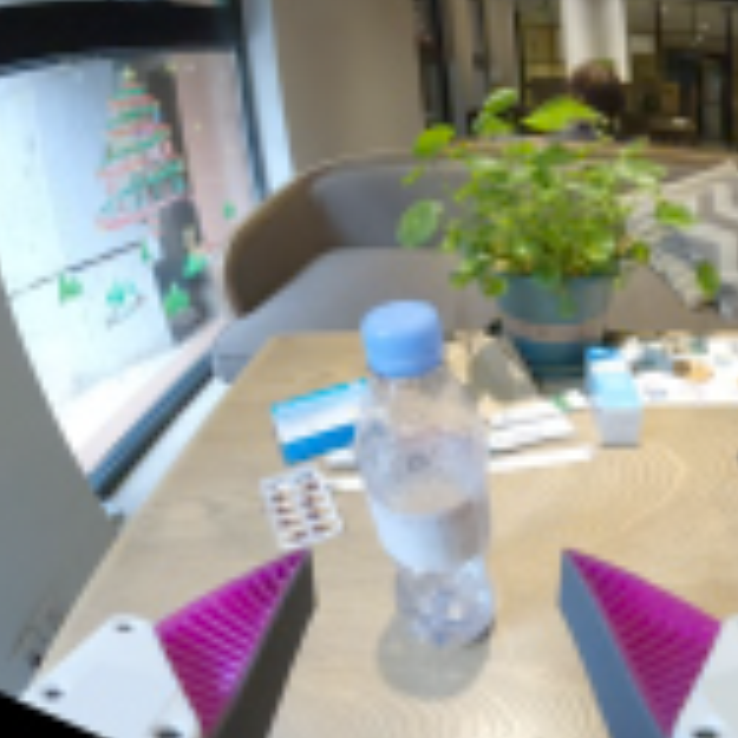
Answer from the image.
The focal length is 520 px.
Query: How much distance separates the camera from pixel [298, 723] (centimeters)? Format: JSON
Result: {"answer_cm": 25.6}
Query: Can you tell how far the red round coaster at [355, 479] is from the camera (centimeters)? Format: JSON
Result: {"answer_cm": null}
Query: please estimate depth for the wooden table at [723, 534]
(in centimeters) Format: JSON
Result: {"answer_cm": 30.9}
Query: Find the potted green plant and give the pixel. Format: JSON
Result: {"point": [552, 227]}
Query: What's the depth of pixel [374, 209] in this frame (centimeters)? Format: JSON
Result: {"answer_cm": 158.4}
